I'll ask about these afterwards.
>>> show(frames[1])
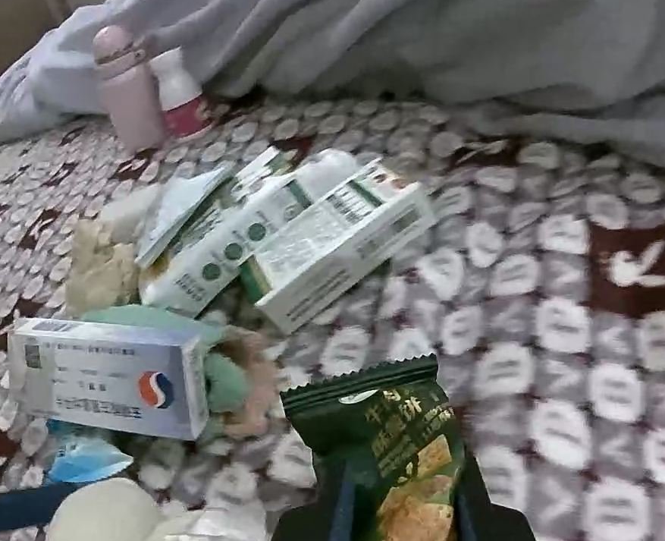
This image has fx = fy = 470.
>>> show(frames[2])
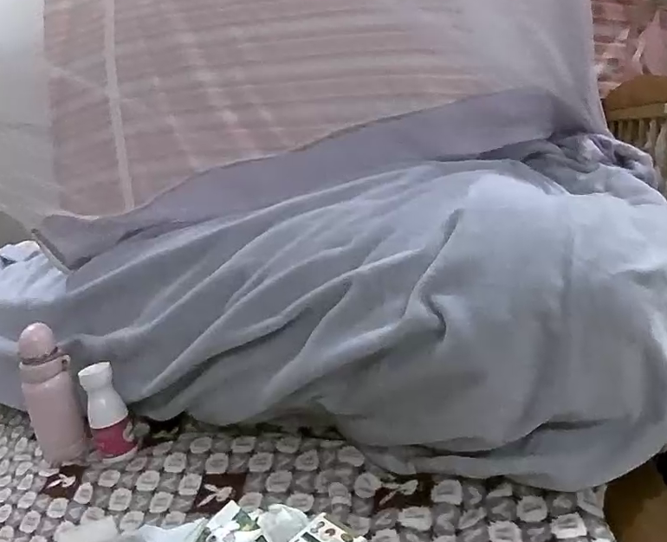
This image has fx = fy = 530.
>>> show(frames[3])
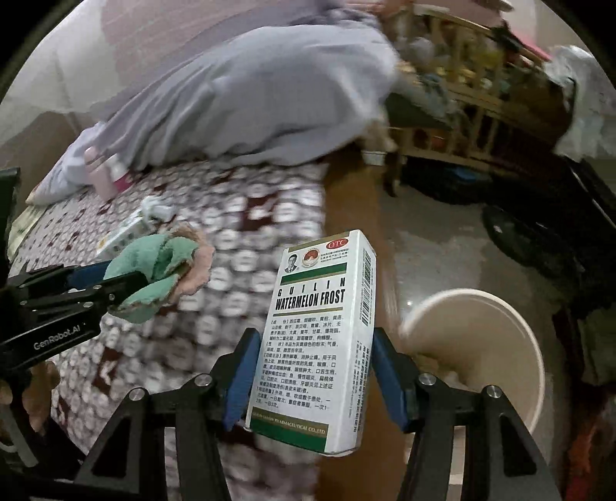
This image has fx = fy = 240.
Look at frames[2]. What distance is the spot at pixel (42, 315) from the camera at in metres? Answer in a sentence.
The spot at pixel (42, 315) has a depth from the camera of 0.619 m.
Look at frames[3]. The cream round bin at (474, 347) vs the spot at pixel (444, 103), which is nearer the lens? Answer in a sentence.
Between the cream round bin at (474, 347) and the spot at pixel (444, 103), the lens is nearest to the cream round bin at (474, 347).
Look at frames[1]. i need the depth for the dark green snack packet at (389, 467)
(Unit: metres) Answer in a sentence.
By my estimate, the dark green snack packet at (389, 467) is 0.108 m from the camera.
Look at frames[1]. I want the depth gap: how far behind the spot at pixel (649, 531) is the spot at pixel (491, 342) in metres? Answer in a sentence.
Depth-wise, the spot at pixel (491, 342) exceeds the spot at pixel (649, 531) by 0.081 m.
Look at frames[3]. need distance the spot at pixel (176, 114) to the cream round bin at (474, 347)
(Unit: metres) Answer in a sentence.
A straight line from the spot at pixel (176, 114) to the cream round bin at (474, 347) would be 0.640 m long.
